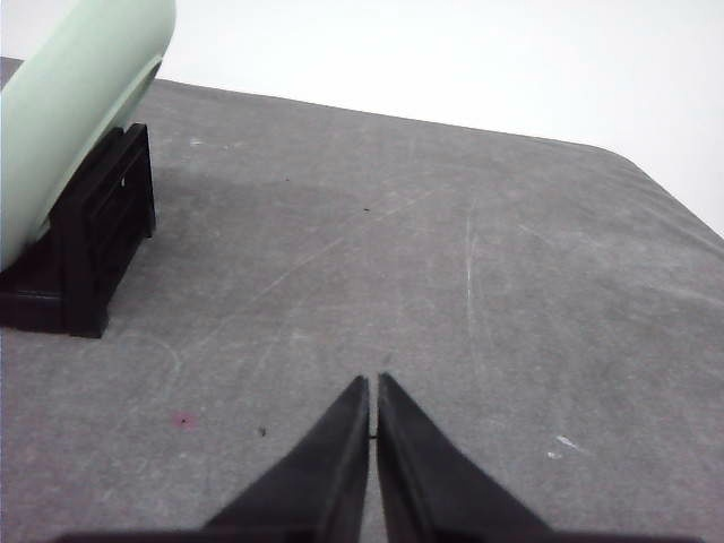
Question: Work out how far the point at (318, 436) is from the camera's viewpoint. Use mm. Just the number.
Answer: 92

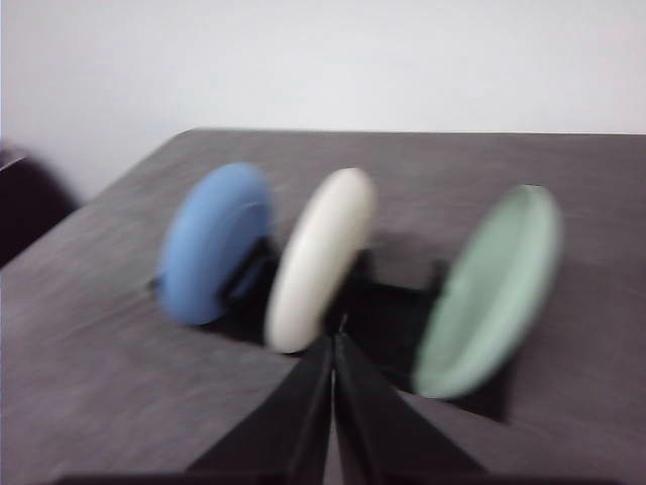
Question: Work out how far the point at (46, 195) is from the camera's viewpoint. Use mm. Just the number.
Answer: 1654

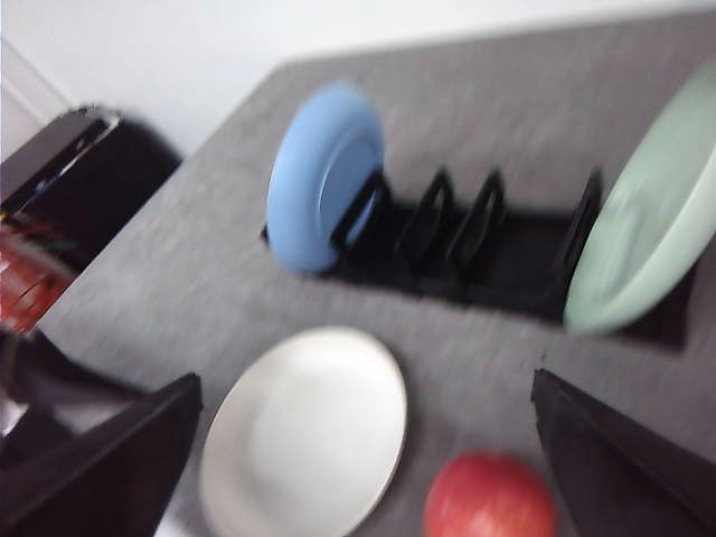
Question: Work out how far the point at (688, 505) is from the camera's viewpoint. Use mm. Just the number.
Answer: 72

